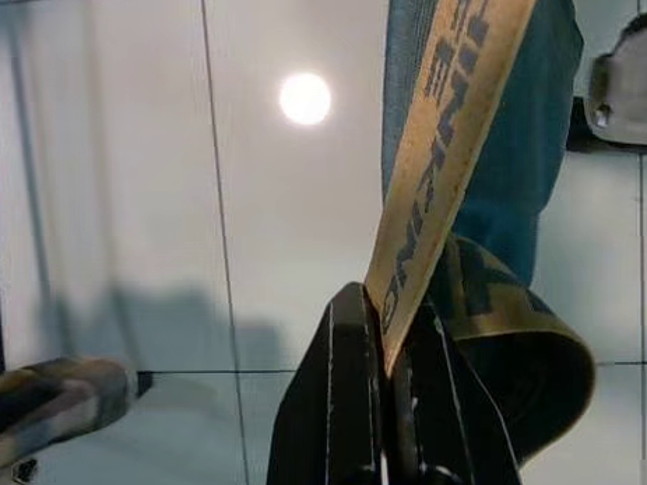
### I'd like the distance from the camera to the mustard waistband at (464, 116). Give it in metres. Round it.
0.07

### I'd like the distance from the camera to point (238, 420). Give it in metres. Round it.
0.83

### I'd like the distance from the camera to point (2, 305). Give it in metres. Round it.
0.84

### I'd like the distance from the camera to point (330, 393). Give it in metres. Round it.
0.08

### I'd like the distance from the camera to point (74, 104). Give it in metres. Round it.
0.76

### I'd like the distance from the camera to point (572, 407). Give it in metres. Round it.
0.12

